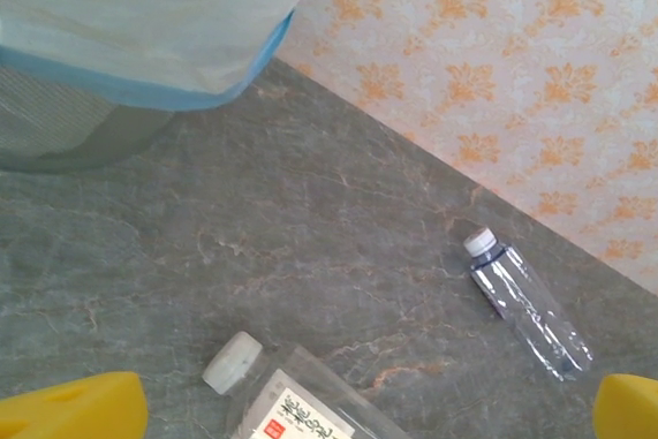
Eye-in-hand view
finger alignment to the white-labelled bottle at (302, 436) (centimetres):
left 4.2 / down 17.1
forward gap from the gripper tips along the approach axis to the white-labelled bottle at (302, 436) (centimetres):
12.9
